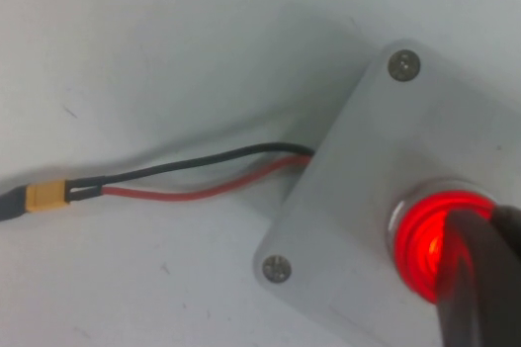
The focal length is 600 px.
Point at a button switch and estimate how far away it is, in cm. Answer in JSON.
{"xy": [419, 237], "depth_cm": 12.9}
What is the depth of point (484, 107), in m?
0.142
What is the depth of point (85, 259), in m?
0.234
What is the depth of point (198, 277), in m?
0.227
